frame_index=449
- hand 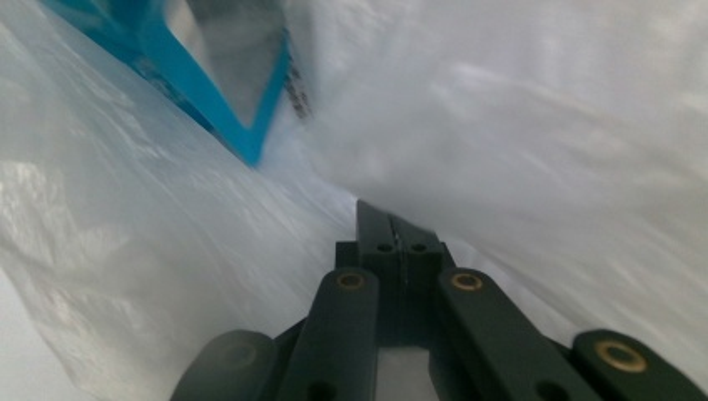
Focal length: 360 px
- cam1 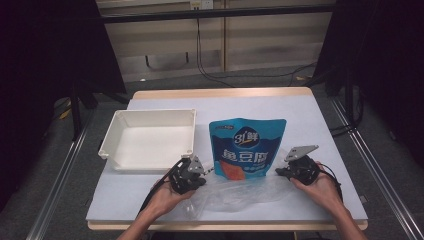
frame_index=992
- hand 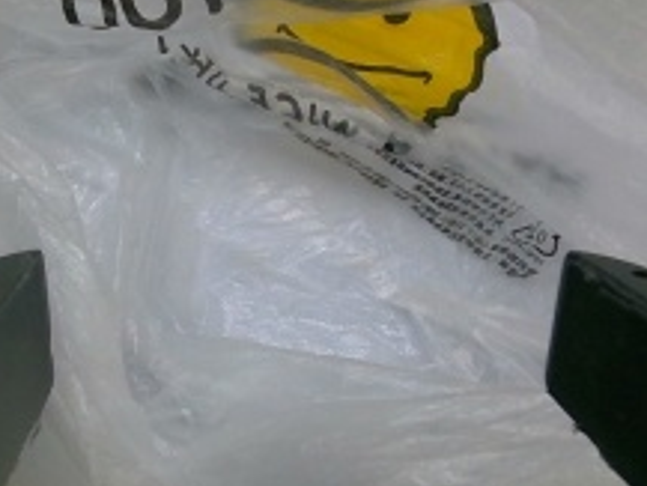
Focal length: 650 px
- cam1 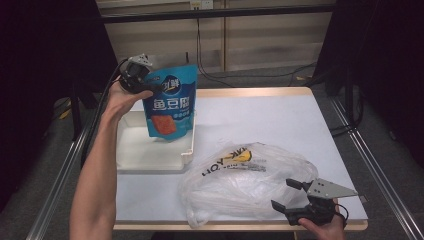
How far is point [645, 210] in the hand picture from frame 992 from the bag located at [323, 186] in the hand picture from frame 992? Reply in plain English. In the real scene, point [645, 210] in the hand picture from frame 992 and the bag located at [323, 186] in the hand picture from frame 992 are separated by 11.0cm, point to point.
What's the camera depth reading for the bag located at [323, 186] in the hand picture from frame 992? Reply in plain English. The photo places the bag located at [323, 186] in the hand picture from frame 992 at a depth of 23.5cm.
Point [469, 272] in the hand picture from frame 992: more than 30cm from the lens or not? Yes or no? no
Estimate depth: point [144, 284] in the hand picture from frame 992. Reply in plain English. From the lens, point [144, 284] in the hand picture from frame 992 is about 21.2cm away.
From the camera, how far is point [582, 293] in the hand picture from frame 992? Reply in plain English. Point [582, 293] in the hand picture from frame 992 is at a depth of 9.4cm.
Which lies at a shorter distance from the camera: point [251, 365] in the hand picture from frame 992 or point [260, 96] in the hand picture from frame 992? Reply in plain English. Between point [251, 365] in the hand picture from frame 992 and point [260, 96] in the hand picture from frame 992, the one that comes first in depth is point [251, 365] in the hand picture from frame 992.
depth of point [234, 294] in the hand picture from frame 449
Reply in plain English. The distance between the camera and point [234, 294] in the hand picture from frame 449 comes out to 10.1cm.
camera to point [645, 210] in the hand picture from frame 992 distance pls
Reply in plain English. Looking through the camera, point [645, 210] in the hand picture from frame 992 is about 23.7cm away.
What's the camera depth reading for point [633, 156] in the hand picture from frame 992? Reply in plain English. Looking through the camera, point [633, 156] in the hand picture from frame 992 is about 26.0cm away.
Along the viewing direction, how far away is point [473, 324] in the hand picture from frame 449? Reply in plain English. Measured from the camera, point [473, 324] in the hand picture from frame 449 is 6.0cm away.
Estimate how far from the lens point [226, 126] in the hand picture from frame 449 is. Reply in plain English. Point [226, 126] in the hand picture from frame 449 is at a depth of 11.4cm.
